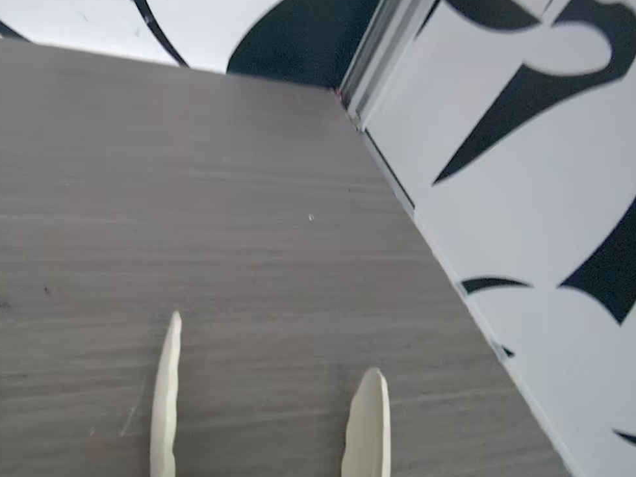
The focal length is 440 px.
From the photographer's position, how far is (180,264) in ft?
0.823

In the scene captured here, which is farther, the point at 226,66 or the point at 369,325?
the point at 226,66

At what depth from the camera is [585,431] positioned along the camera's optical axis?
342 mm

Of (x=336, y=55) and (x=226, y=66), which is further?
(x=336, y=55)

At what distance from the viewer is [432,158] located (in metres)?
0.475

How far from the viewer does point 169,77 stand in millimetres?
395

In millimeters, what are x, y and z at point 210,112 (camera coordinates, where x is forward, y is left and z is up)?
(381, 96, 102)

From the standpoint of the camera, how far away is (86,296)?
20.7 cm

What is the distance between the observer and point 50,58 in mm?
340

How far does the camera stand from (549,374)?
0.364m

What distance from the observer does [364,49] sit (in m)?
0.520

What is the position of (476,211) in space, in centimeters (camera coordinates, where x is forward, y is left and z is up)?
(42.8, -12.7, 1.8)

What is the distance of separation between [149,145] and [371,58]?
0.283m

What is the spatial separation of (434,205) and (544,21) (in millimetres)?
148

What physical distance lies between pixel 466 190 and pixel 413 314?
0.165 meters

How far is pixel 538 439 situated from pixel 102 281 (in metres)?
0.263

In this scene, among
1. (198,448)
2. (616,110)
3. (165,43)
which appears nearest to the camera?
(198,448)

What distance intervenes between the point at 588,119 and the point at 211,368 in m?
0.300

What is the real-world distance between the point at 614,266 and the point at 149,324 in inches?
11.69

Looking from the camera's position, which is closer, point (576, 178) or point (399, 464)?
point (399, 464)

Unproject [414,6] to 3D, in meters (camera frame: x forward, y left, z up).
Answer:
(0.491, -0.083, 0.207)

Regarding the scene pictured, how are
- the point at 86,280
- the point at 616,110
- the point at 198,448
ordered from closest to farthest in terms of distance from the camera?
1. the point at 198,448
2. the point at 86,280
3. the point at 616,110

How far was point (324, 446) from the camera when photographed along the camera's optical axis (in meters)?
0.213
